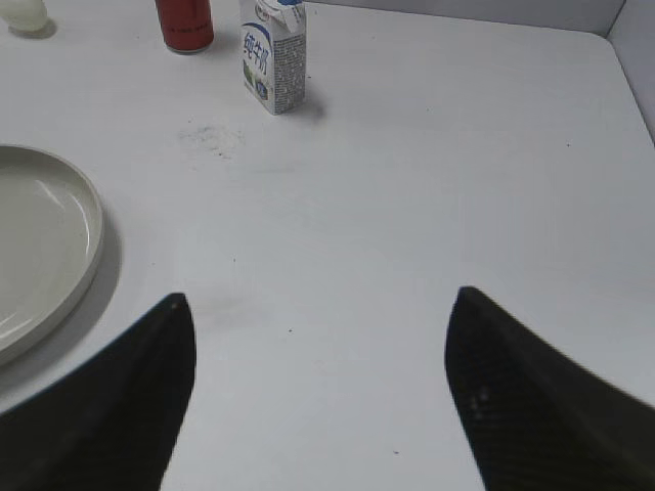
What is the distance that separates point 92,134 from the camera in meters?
0.50

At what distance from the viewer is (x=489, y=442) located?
98 millimetres

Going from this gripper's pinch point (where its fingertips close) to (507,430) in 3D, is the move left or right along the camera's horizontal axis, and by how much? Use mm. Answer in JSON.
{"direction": "right", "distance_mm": 33}

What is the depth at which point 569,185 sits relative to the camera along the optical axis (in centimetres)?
45.5

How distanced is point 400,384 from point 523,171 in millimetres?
241

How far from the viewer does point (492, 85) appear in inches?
21.64

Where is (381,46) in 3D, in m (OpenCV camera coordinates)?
(0.061, -0.216, 0.602)

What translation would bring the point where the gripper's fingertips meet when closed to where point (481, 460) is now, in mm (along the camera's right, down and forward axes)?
(32, 22, -18)

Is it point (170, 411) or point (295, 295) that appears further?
point (295, 295)

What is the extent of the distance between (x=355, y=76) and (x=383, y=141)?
0.11m

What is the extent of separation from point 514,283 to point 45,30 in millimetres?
619

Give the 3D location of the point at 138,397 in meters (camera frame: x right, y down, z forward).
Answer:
(-0.033, 0.029, 0.087)

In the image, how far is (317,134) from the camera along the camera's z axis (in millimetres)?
502

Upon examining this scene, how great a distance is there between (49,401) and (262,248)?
0.34 metres

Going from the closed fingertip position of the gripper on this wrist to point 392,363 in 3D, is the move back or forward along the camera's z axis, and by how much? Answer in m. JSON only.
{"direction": "forward", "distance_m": 0.227}

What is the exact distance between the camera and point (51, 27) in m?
0.63

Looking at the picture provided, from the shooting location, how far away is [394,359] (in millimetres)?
350

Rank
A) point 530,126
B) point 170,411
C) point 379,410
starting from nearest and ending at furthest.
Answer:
point 170,411, point 379,410, point 530,126

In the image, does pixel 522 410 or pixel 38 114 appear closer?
pixel 522 410

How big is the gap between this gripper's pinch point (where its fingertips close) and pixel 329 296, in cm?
26.4

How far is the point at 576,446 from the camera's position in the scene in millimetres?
67

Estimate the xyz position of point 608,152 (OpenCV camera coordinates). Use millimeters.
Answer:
(266, -71, 483)

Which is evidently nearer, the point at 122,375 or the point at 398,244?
the point at 122,375

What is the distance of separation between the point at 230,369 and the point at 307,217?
0.479 feet

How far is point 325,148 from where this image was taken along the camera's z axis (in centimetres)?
48.9

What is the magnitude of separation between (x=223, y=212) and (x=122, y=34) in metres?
0.33

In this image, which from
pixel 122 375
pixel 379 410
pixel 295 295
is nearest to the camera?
pixel 122 375
